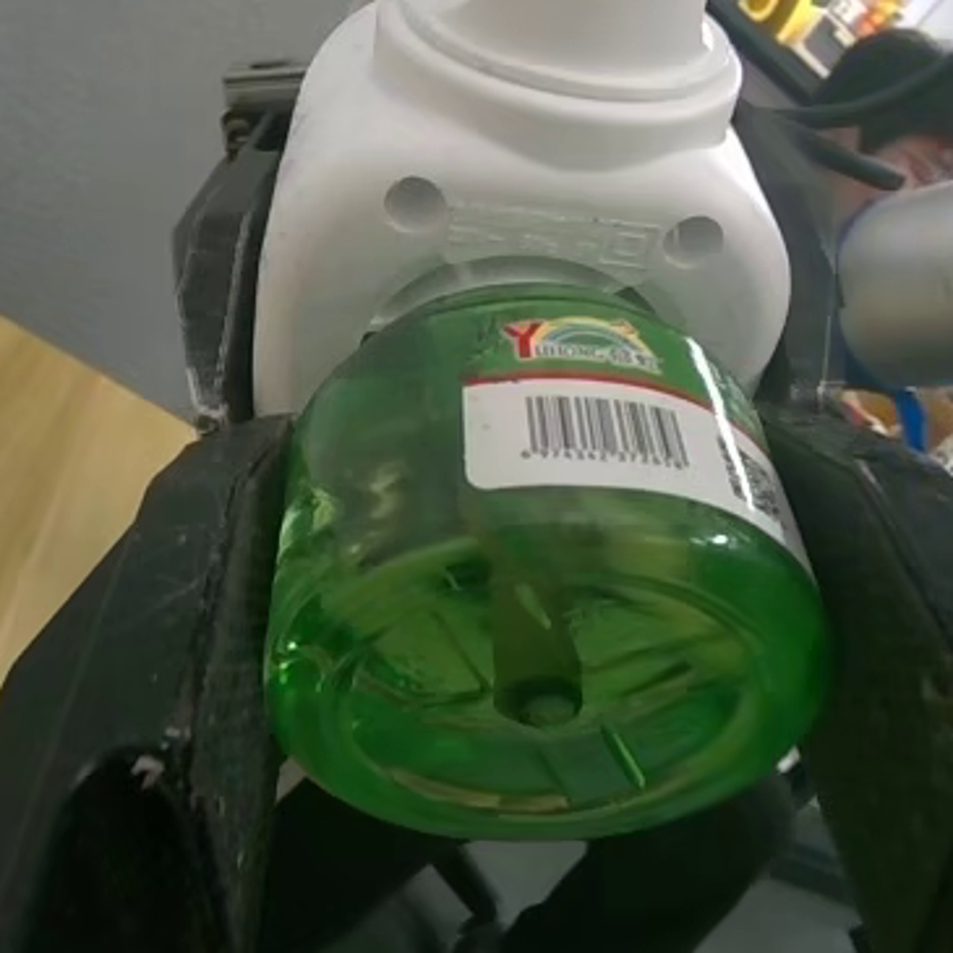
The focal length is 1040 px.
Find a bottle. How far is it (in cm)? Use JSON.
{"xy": [546, 539], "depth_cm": 6.8}
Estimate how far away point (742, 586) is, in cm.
7.0
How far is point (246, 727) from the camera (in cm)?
7.1
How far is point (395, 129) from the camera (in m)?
0.09
